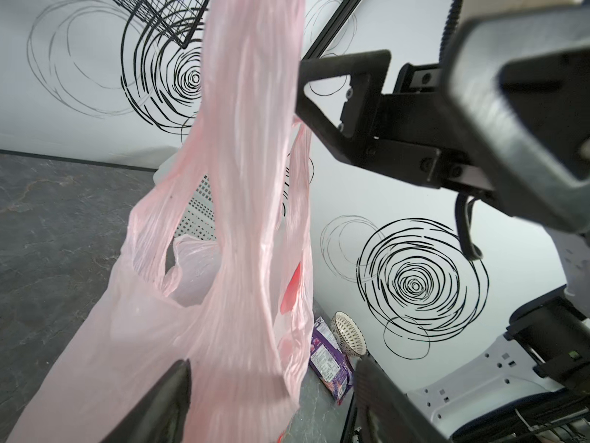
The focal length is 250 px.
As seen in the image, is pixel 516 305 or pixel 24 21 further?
pixel 516 305

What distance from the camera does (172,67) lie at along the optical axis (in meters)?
0.52

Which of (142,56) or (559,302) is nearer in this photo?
(559,302)

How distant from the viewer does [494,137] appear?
0.07 meters

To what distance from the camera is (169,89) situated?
1.795 ft

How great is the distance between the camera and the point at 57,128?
42.9 cm

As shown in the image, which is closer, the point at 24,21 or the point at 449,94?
the point at 449,94

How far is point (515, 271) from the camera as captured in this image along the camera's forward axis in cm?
65.3

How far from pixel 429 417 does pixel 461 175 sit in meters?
0.45

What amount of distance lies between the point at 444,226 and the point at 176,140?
2.477 ft

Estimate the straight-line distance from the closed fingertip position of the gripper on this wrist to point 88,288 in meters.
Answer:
0.37

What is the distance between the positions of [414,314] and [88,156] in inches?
35.72

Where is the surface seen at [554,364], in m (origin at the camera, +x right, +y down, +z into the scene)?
(0.322, 0.168, 0.341)

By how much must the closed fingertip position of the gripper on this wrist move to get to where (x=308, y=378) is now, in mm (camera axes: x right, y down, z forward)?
(34, 260, 431)

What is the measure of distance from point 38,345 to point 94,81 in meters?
0.42

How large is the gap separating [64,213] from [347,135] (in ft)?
1.51

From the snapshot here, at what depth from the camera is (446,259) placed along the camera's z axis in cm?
70.1

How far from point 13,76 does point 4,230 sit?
0.765 feet

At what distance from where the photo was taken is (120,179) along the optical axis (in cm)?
51.2

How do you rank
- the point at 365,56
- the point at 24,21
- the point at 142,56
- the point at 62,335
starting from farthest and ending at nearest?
1. the point at 142,56
2. the point at 24,21
3. the point at 62,335
4. the point at 365,56

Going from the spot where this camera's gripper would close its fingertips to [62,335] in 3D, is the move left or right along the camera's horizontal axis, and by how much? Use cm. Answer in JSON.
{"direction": "left", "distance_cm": 27.3}

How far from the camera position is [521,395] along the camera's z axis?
380 mm

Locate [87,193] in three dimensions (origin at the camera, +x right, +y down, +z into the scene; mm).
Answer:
(-388, -49, 426)

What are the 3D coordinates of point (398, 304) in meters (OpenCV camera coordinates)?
(0.297, 0.225, 0.751)

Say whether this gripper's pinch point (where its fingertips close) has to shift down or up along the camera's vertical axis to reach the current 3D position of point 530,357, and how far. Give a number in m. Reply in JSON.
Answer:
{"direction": "down", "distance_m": 0.121}

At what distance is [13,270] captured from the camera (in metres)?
0.28

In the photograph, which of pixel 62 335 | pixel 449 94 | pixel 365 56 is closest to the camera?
pixel 449 94
